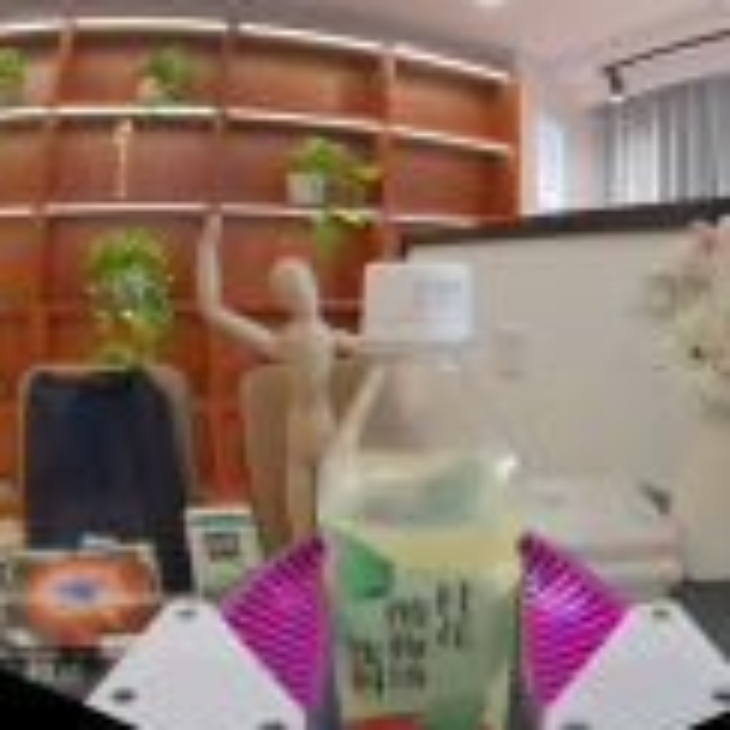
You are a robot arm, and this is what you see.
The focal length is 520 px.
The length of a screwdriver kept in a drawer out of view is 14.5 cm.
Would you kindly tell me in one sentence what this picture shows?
A plastic bottle of pale yellow drink stands between two purple gripper fingers, with a wooden mannequin and a shelving unit behind it.
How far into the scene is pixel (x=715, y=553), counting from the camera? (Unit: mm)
421
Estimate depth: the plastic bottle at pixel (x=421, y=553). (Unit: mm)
101
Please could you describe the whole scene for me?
A clear bottle with a white cap and a green label is in the foreground between a gripper's purple ribbed fingers. Behind it are a jointed wooden figure with one arm raised, chairs with a dark item draped over one, and a vase of pale flowers on the right. Reddish-brown shelves holding green potted plants fill much of the background.
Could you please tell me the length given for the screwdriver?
14.5 cm
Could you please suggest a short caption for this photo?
Drink bottle between purple gripper fingers
